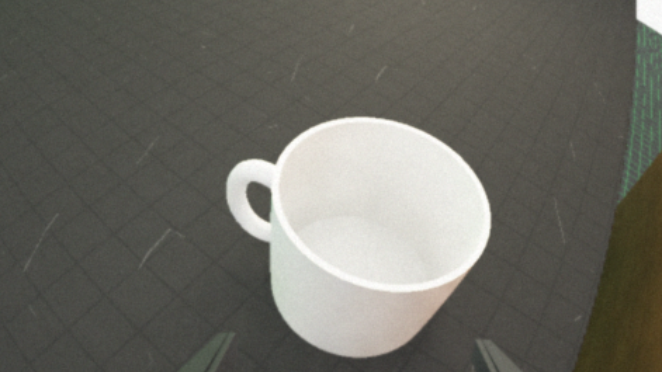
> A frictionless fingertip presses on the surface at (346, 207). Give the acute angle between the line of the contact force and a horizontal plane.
Approx. 3°
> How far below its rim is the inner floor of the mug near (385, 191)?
Approx. 7.6 cm
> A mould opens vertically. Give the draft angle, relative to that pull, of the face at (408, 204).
Approx. 2°
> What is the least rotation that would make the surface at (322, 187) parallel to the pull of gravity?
Approx. 2°
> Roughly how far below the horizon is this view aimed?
Approx. 48°
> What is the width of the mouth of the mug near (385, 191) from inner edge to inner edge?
Approx. 9.3 cm
